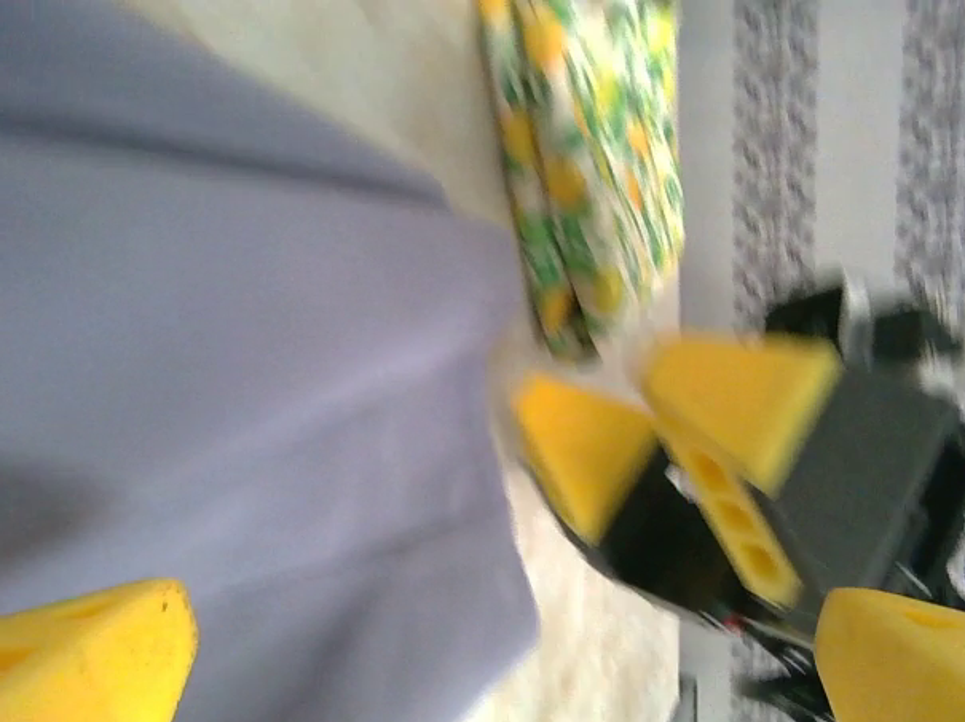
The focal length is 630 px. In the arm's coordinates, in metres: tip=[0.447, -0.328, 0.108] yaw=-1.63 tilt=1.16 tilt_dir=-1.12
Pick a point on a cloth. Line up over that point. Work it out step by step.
Cloth: at (252, 311)
Where the gripper would land: (143, 549)
Gap right in the image ≈ 0.027 m
Gap up in the image ≈ 0.054 m
Image right, in the arm's axes = (cos(yaw), sin(yaw)) = (cos(-1.63), sin(-1.63)) = (-0.059, -0.998)
Image up, in the arm's axes = (-sin(yaw), cos(yaw)) = (0.998, -0.059)
Move = gap right × image right + gap up × image up = 0.027 × (-0.059, -0.998) + 0.054 × (0.998, -0.059) = (0.052, -0.030) m
New position = tip + move = (0.447, -0.328) + (0.052, -0.030) = (0.499, -0.358) m
Length of the move = √(0.052² + (-0.030)²) = 0.060 m
Lined up already (within 0.02 m)? 0.060 ≥ 0.02, so no
